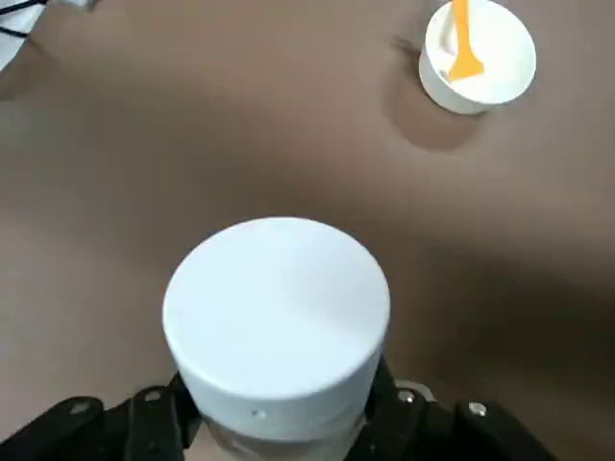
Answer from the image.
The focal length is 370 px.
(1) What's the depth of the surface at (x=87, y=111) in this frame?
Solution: about 35.5 cm
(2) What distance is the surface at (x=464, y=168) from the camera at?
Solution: about 39.7 cm
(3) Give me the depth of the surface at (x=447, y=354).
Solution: about 35.7 cm
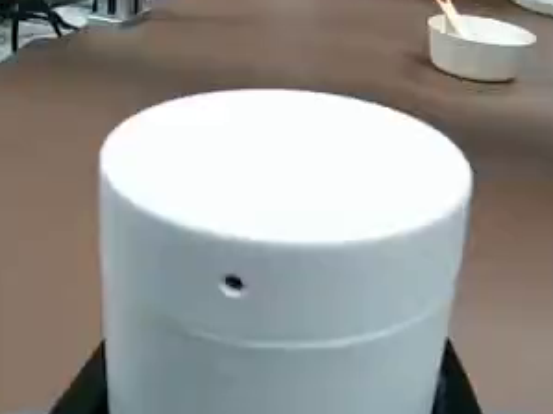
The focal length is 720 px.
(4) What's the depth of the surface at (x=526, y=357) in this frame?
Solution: about 35.6 cm
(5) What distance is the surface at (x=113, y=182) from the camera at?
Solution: about 9.7 cm
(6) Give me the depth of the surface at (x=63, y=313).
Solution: about 35.8 cm
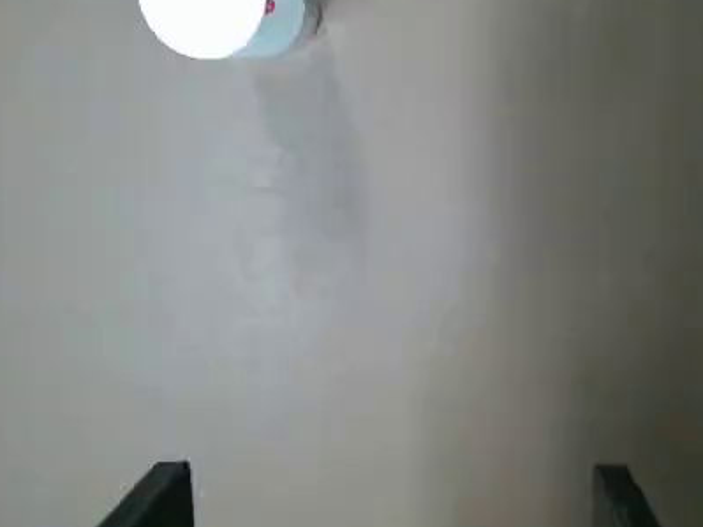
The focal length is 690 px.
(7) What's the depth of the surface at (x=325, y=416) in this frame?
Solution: about 58.4 cm
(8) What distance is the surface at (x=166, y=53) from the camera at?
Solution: about 50.7 cm
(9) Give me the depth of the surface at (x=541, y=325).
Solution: about 54.2 cm
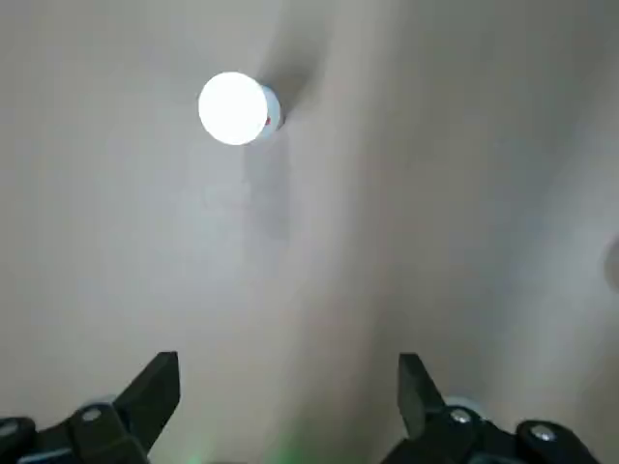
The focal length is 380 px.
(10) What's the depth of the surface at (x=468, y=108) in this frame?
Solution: about 48.3 cm
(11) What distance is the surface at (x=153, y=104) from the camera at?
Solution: about 48.6 cm
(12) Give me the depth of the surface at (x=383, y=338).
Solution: about 58.5 cm
